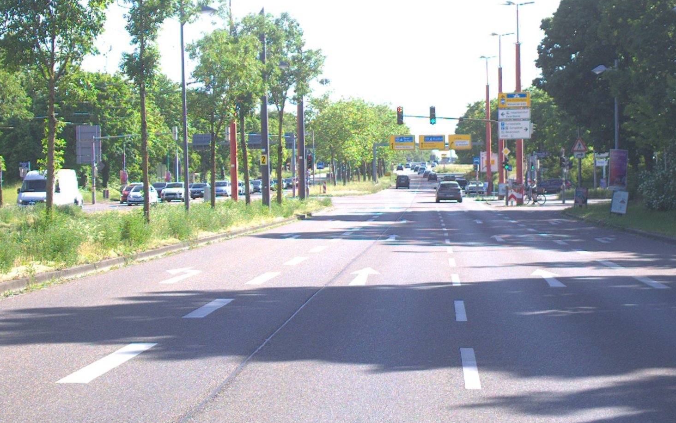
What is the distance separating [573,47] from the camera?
7967 centimetres

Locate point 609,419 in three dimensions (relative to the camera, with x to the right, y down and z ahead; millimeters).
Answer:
(1746, 1328, 10229)

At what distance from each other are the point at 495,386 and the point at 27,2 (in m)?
17.8

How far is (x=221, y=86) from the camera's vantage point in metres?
48.3

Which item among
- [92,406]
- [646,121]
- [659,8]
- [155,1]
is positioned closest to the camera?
[92,406]

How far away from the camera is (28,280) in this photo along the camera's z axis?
21659 mm

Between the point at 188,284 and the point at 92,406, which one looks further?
the point at 188,284

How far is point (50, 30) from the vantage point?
28674 millimetres

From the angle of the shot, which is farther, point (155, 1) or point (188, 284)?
point (155, 1)

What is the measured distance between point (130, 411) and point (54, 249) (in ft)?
49.7

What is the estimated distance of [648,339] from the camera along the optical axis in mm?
15315

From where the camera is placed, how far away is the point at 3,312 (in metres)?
17.8

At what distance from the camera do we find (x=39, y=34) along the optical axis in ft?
92.4

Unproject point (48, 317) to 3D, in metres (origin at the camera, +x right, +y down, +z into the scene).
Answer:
(-3.14, 1.14, 17.16)

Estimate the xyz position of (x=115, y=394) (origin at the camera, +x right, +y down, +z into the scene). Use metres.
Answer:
(-1.57, 1.28, 11.20)

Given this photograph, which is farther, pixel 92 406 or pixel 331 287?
pixel 331 287

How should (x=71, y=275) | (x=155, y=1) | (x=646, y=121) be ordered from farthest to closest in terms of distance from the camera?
(x=646, y=121) > (x=155, y=1) > (x=71, y=275)

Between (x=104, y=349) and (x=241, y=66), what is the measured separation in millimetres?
34024

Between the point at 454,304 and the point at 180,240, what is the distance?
1612cm

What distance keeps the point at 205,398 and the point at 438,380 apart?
1970 millimetres

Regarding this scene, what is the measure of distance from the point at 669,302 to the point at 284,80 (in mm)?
38623

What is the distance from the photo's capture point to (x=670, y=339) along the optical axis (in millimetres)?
15260

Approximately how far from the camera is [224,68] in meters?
48.0
